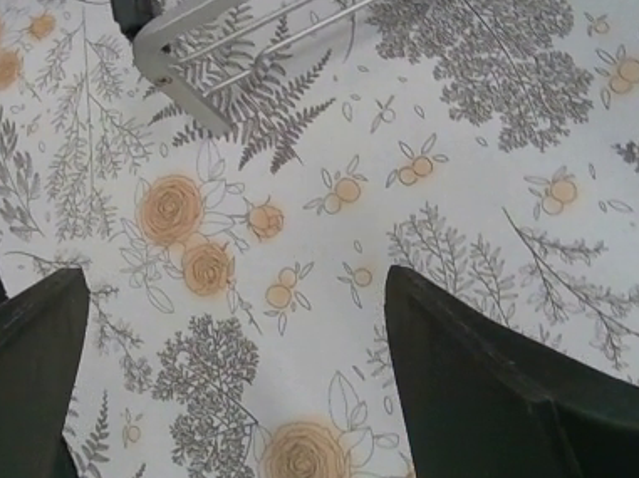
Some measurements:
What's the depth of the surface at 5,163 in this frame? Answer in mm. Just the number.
394
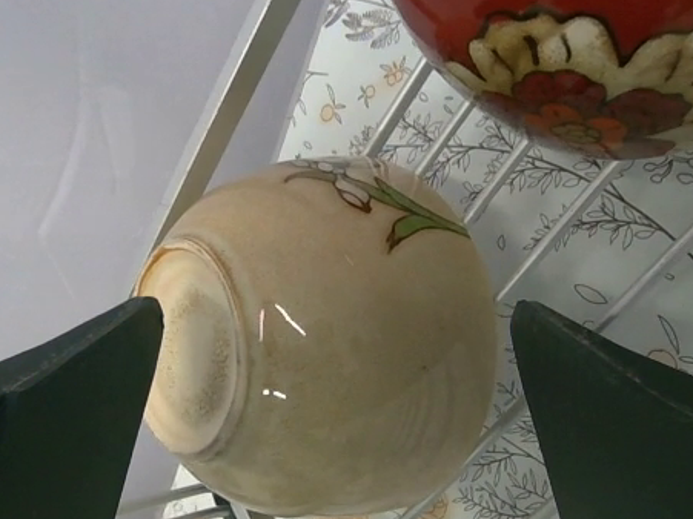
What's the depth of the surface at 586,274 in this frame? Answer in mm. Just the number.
194
